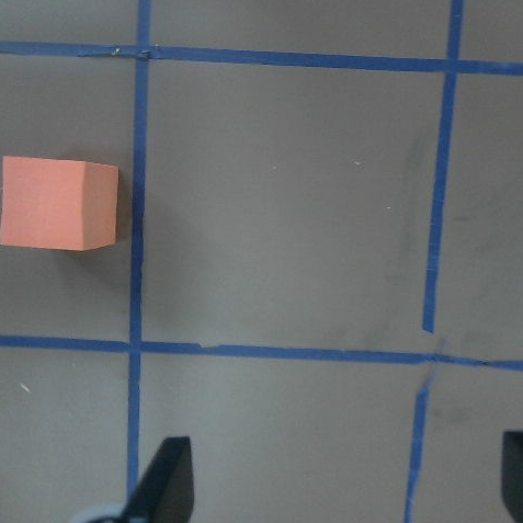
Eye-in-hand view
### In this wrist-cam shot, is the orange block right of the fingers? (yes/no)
no

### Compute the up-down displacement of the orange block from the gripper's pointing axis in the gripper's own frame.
up 7.9 cm

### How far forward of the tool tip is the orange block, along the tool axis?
19.9 cm

